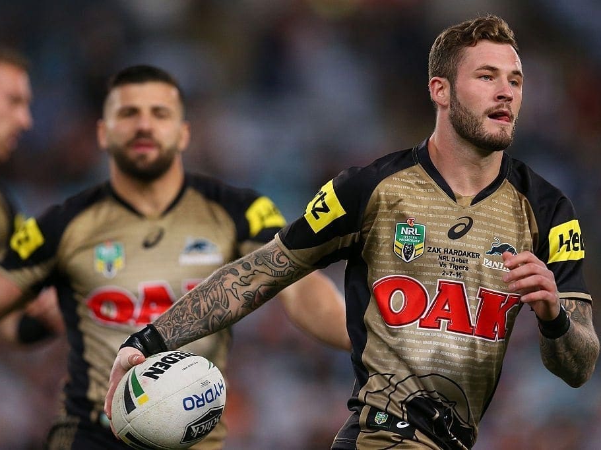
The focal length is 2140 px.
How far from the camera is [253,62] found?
2738 cm

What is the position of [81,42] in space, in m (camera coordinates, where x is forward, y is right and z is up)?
(27.81, -2.84, 2.37)

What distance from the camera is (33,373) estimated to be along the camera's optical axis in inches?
846

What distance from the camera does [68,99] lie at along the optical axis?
27.0 meters

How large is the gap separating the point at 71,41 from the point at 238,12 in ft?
7.26

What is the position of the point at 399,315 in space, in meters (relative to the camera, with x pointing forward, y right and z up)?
(9.18, 0.42, -0.39)

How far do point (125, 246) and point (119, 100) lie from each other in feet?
3.67

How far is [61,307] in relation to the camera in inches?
523

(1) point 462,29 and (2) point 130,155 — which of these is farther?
(2) point 130,155

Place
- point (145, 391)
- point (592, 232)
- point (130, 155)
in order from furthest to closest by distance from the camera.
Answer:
point (592, 232)
point (130, 155)
point (145, 391)

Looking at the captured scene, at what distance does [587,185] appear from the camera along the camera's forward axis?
24225 mm

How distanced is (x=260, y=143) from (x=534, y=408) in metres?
6.60

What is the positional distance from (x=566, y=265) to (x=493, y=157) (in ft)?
2.12

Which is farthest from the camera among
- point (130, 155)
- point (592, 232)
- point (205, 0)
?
point (205, 0)

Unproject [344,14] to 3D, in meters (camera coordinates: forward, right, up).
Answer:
(27.89, 0.58, 2.75)

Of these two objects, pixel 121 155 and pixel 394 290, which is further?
pixel 121 155

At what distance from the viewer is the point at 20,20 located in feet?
92.4

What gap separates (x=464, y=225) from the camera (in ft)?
30.5

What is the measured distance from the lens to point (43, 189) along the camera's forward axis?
82.9 ft

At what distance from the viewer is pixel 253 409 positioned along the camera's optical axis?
21.0 metres

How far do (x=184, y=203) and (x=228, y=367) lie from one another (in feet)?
27.5

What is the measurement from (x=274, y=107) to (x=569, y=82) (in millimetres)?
3677
